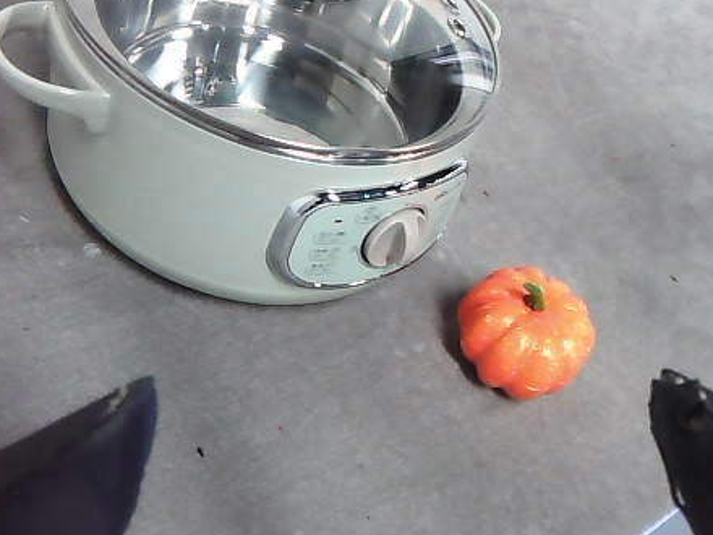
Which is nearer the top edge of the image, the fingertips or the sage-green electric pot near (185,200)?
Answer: the sage-green electric pot near (185,200)
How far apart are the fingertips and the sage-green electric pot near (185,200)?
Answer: 25.7 cm
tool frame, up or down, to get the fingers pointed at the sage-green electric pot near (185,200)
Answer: down
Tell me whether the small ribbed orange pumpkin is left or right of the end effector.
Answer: right
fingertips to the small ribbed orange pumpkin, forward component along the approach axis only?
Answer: 27.2 cm
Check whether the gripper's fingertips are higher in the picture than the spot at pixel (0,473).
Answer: yes
